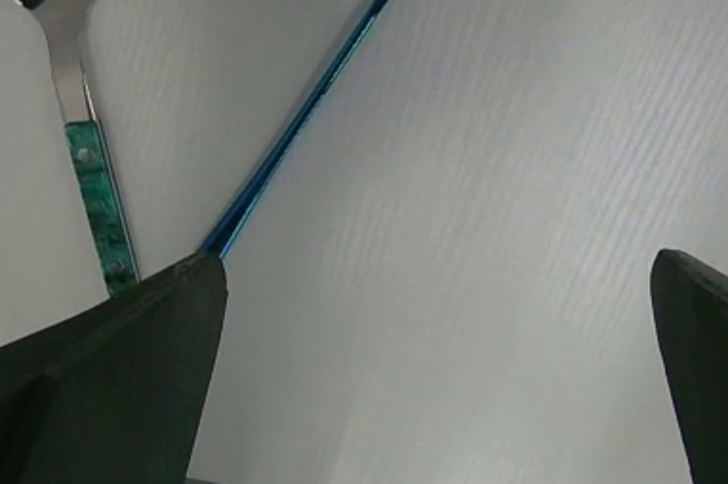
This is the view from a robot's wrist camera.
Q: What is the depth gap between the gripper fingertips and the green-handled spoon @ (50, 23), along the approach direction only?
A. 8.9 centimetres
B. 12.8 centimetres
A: B
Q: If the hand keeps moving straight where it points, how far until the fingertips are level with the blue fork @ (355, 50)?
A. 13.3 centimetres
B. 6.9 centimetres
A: A
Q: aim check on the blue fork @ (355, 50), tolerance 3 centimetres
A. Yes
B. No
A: B
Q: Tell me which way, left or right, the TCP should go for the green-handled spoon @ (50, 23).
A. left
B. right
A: A
